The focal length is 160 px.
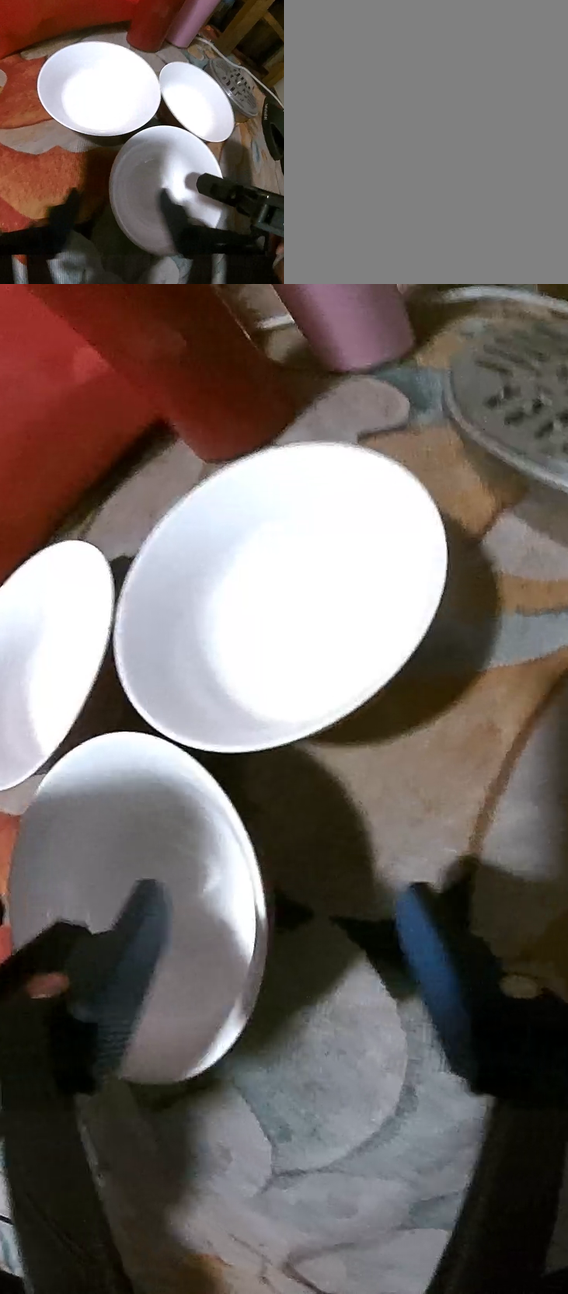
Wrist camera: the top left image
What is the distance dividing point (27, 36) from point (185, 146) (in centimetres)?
25.5

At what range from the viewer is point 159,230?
0.135 meters

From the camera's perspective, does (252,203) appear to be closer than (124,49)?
Yes

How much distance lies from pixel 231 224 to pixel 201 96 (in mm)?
192

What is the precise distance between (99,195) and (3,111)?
15.0cm

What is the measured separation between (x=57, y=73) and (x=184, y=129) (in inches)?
5.38

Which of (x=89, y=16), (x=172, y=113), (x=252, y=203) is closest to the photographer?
(x=252, y=203)

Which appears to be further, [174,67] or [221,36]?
[221,36]

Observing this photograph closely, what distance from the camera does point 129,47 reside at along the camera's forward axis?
0.242 m

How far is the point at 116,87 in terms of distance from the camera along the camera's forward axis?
0.563ft

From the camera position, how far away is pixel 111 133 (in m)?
0.121

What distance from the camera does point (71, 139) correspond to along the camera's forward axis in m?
0.156

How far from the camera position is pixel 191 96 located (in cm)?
21.2

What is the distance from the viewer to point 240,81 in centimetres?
27.8

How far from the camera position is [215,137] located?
0.573 feet

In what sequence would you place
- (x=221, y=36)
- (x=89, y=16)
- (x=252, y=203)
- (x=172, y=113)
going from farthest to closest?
(x=221, y=36) > (x=89, y=16) > (x=172, y=113) > (x=252, y=203)

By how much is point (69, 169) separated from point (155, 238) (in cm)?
10.3

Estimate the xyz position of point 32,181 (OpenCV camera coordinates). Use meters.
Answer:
(-0.105, 0.038, 0.127)

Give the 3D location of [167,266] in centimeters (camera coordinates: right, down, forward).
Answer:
(3.4, 14.0, 14.3)

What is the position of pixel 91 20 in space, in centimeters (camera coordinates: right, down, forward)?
(-7.3, -19.6, 19.5)

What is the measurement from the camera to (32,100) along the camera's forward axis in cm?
15.4
